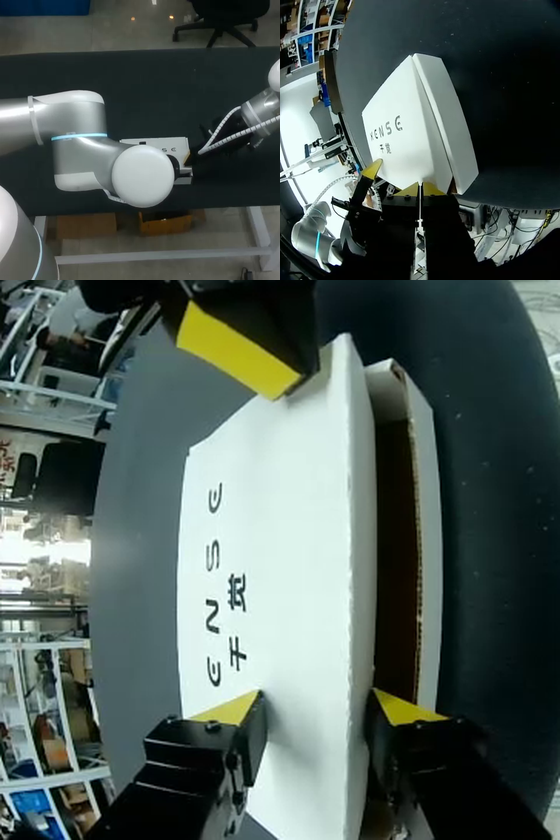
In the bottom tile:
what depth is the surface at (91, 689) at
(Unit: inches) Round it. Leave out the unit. 90
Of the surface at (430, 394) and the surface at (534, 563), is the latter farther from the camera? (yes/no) no
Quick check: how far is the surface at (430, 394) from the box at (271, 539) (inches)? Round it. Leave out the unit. 4
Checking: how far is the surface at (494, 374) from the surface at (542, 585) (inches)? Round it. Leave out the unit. 4
